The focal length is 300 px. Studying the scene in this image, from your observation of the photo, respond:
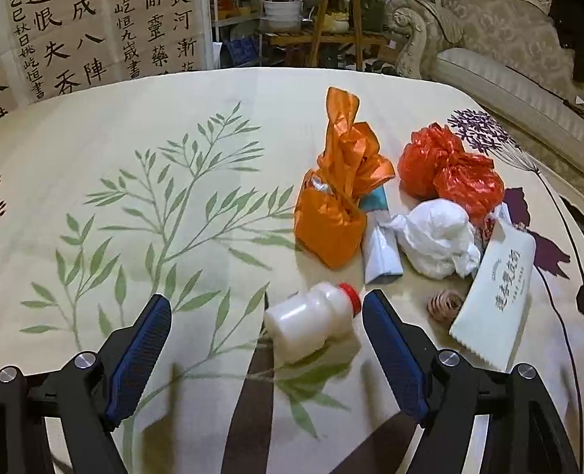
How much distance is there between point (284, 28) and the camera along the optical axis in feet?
3.166

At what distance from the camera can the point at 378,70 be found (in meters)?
1.325

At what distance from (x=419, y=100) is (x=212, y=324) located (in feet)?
1.111

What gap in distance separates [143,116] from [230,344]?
251mm

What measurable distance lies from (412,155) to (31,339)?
262 millimetres

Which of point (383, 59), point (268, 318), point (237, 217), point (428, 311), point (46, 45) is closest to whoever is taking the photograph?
point (268, 318)

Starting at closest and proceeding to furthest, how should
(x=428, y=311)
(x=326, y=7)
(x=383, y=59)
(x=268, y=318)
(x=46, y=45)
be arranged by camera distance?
(x=268, y=318) < (x=428, y=311) < (x=46, y=45) < (x=326, y=7) < (x=383, y=59)

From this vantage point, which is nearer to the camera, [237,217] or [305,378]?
[305,378]

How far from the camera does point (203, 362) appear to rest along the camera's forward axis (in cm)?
12.4

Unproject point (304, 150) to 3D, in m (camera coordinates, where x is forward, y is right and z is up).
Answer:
(0.231, 0.011, 0.069)

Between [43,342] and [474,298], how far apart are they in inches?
8.76

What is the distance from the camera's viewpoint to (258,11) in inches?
42.27

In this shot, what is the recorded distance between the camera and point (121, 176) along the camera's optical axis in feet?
0.661

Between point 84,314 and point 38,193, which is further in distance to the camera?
point 38,193

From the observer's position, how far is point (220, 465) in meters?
0.095

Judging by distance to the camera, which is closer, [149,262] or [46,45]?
[149,262]

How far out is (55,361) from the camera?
109mm

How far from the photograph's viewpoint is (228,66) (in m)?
1.217

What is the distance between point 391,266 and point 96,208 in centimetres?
19.4

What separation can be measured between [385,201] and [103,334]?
18.1 centimetres

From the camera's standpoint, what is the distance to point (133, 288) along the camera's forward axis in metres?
0.144

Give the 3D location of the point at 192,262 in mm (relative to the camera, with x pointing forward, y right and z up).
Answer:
(159, -54, -14)

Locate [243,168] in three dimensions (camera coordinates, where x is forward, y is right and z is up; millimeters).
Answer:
(213, -35, 50)
